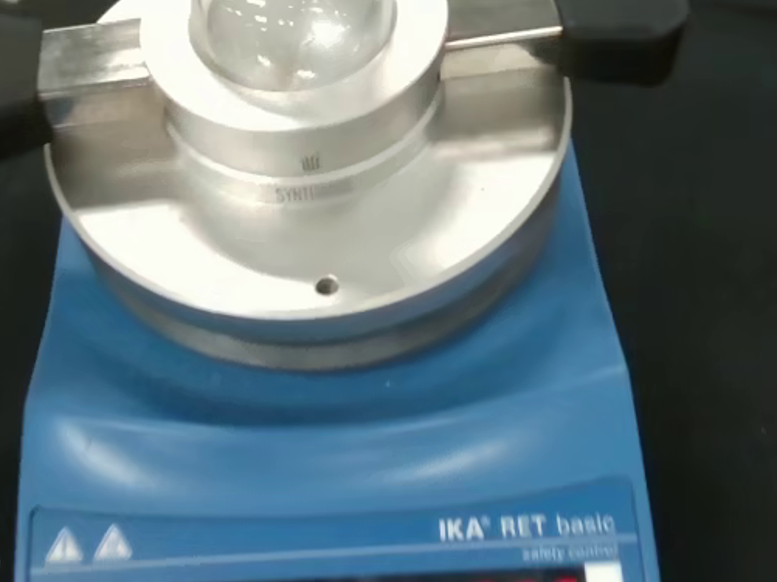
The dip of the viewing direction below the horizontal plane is 56°.
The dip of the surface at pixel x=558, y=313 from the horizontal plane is 4°.
